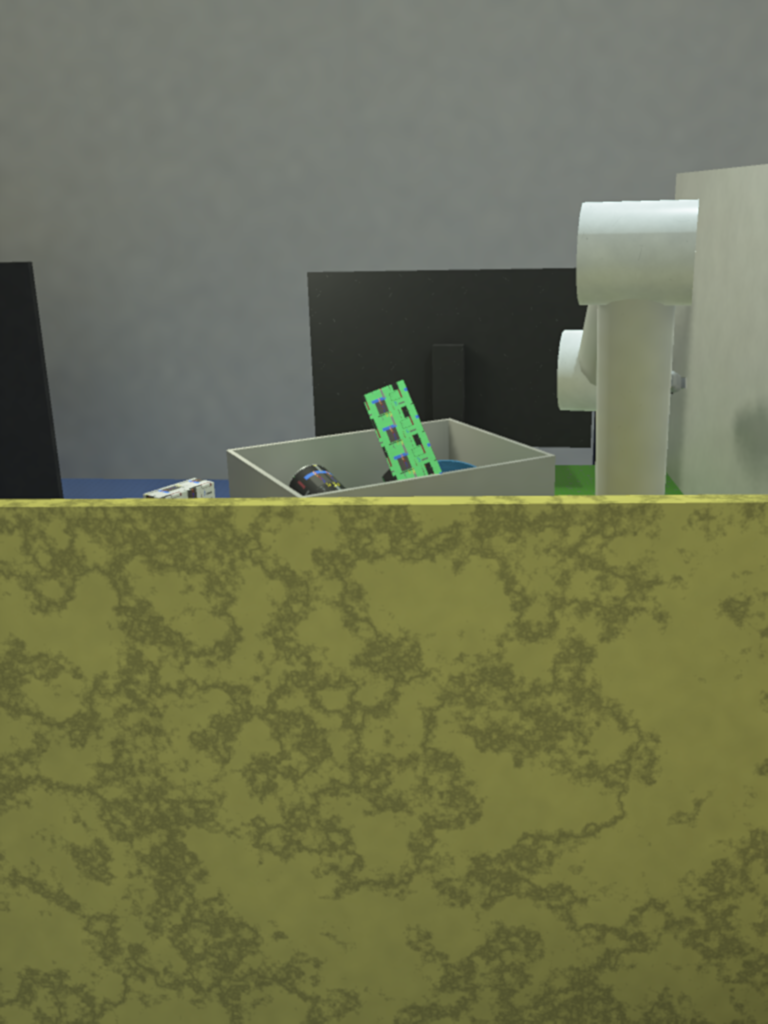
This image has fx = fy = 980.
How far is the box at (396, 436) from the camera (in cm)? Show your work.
True size ≈ 6.5 cm
Endpoints: (380, 443), (422, 426)
Size in pixels = √((422 − 380)² + (443 − 426)²) = 45 px
Distance from the camera = focal length × true size ÷ size in pixels = 980 × 6.5 ÷ 45 = 141.6 cm
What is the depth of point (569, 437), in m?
1.768
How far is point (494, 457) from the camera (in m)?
1.553
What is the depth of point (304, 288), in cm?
429.8
